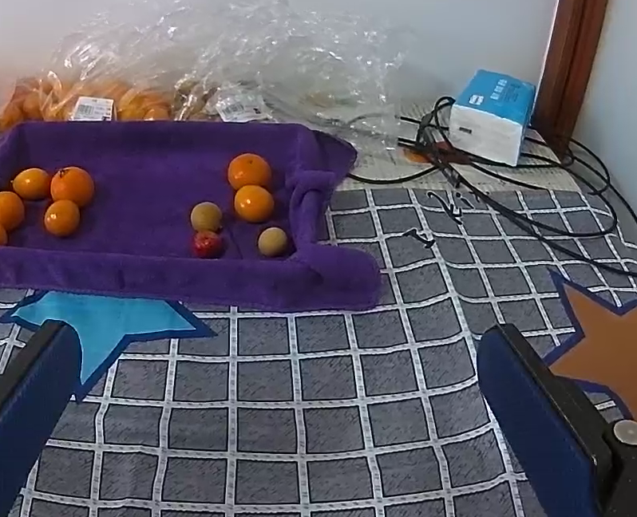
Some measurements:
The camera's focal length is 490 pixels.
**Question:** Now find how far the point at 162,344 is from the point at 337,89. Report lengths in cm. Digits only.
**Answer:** 37.1

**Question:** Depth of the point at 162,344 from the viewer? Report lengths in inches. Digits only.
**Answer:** 13.4

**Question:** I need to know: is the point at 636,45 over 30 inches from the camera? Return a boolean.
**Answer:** False

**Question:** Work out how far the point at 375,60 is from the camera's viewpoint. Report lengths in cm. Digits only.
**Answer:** 53.7

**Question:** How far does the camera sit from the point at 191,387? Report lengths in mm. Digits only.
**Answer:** 319

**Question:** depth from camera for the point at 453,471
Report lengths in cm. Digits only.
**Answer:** 28.0

